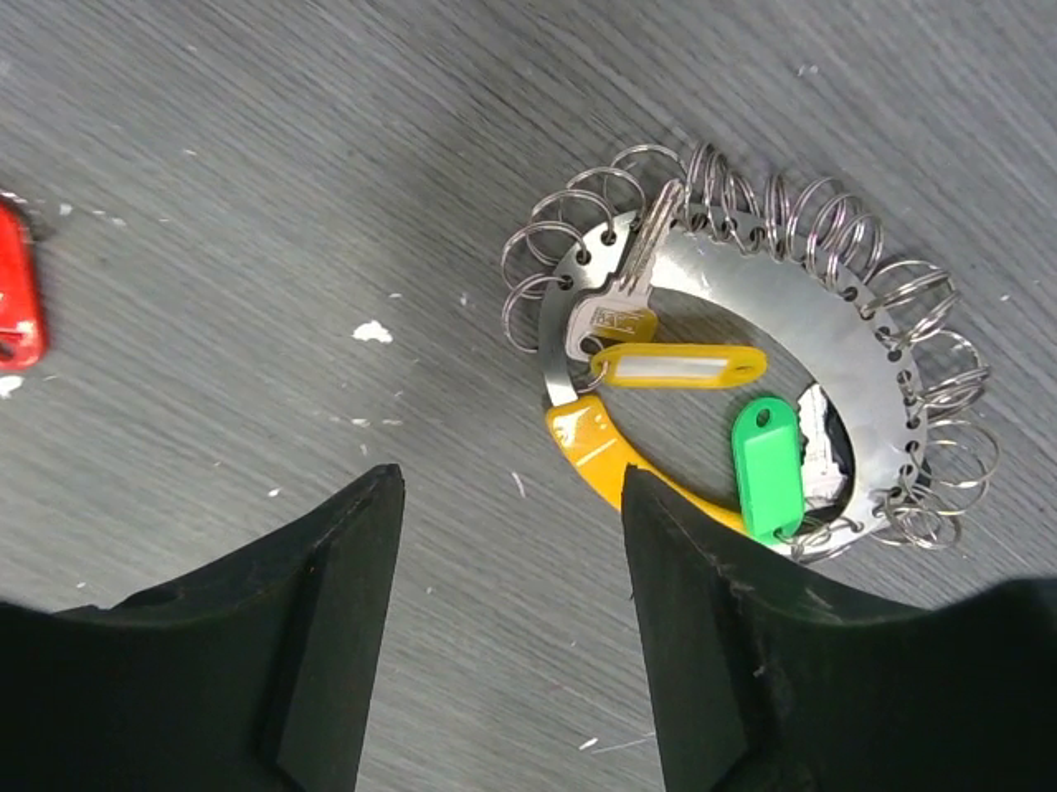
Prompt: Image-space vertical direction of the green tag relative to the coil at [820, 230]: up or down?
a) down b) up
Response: a) down

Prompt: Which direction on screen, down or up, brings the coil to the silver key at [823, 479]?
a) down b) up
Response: a) down

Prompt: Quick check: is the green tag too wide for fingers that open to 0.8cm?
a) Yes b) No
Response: a) Yes

